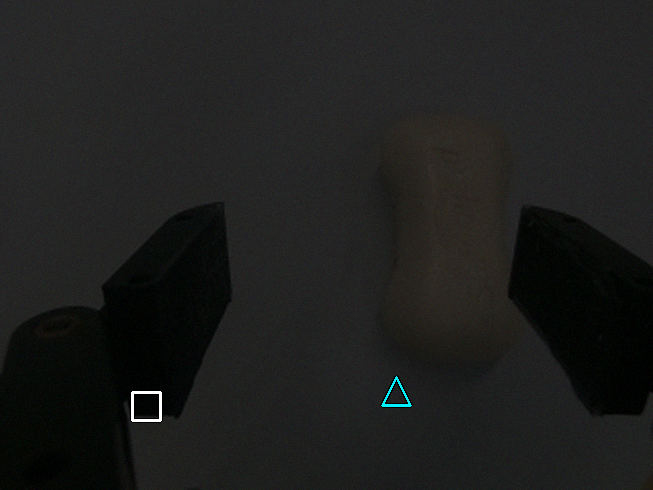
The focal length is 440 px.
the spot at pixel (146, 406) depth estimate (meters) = 0.08
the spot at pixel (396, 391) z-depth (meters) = 0.17
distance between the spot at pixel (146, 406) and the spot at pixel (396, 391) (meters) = 0.11
